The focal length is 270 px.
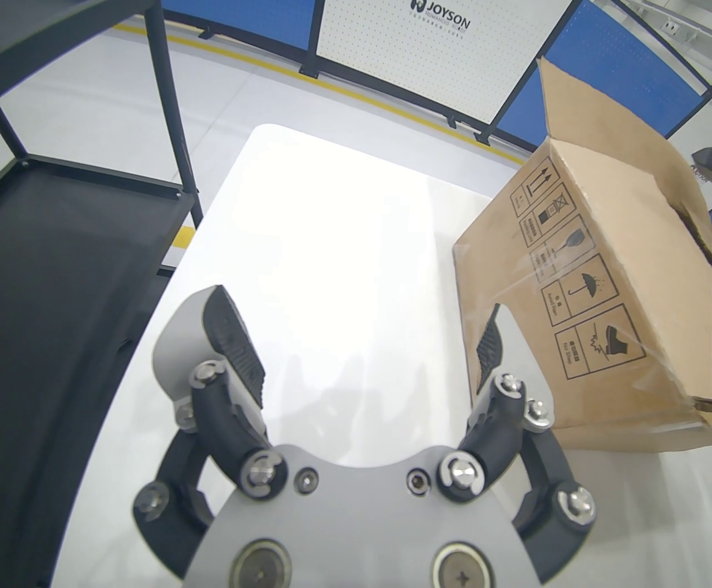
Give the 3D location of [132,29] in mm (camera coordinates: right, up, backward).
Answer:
(-1510, 1726, -1524)

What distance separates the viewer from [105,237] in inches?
18.38

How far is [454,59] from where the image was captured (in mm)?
1794

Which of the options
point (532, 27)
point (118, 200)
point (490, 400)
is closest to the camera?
point (490, 400)

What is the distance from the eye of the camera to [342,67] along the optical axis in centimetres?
188.2

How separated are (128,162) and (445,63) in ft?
6.781

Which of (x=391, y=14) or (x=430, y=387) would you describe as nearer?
(x=430, y=387)

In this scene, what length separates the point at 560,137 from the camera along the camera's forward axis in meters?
0.237

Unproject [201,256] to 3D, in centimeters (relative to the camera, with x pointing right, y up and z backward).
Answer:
(-15.1, 3.5, -24.3)

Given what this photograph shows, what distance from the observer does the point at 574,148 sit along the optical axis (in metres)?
0.228

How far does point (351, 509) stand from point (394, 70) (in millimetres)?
2498

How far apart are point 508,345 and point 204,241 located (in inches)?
10.51

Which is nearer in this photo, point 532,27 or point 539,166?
point 539,166

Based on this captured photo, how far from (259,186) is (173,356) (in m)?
0.283

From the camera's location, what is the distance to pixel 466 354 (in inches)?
11.12

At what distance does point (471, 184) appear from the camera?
1794 mm

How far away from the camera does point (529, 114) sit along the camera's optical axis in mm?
2054

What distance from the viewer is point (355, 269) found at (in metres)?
0.293

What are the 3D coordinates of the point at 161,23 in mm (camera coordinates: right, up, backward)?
(-277, 369, -323)

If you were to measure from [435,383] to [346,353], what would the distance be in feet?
0.297

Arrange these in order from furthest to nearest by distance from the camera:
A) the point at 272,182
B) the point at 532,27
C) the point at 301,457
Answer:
the point at 532,27 → the point at 272,182 → the point at 301,457

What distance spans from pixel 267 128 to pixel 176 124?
21.1 centimetres

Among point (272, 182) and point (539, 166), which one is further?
point (272, 182)
